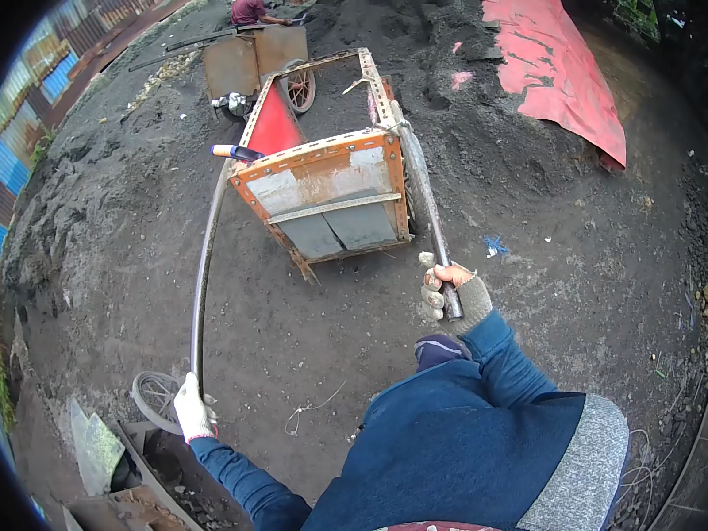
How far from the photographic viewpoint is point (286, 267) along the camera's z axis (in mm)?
1613

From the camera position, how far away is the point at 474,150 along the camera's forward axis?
5.127 feet

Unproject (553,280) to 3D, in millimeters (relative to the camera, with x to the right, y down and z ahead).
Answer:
(1129, 81, 1251)

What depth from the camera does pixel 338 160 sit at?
73.2cm

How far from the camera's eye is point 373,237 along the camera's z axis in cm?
110.6

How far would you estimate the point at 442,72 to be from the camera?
161.7 cm

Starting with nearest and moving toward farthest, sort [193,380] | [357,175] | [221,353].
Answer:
[193,380]
[357,175]
[221,353]

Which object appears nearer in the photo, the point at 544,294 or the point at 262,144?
the point at 262,144

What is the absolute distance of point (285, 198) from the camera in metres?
0.848

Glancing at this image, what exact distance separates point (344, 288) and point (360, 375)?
48.6cm

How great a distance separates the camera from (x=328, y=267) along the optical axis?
1.544 m

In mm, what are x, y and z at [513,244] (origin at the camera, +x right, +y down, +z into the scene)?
(915, -127, 1372)

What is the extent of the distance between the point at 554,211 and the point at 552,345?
0.849 metres

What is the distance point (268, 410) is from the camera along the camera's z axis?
52.59 inches

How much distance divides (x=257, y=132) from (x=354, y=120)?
50.14 inches

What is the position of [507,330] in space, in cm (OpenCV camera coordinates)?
(22.9, 9.9, 35.5)

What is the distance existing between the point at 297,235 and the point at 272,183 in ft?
0.990

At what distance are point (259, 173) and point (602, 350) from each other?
1837 millimetres

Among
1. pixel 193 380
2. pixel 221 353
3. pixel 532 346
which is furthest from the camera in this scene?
pixel 221 353

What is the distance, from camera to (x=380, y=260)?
4.936 feet

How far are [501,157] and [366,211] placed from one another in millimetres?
1184

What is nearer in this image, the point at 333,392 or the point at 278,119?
the point at 278,119
